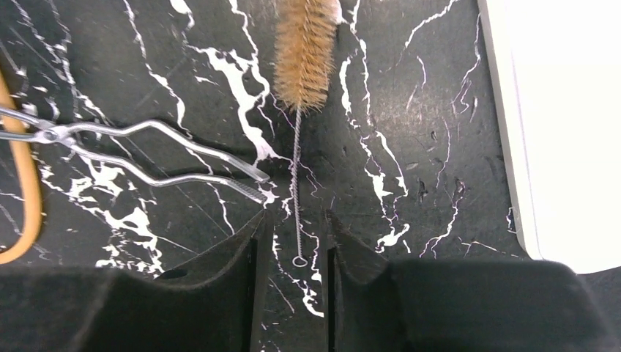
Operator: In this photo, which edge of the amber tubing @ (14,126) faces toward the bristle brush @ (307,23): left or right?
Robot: right
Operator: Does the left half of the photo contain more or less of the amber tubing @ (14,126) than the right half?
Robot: more
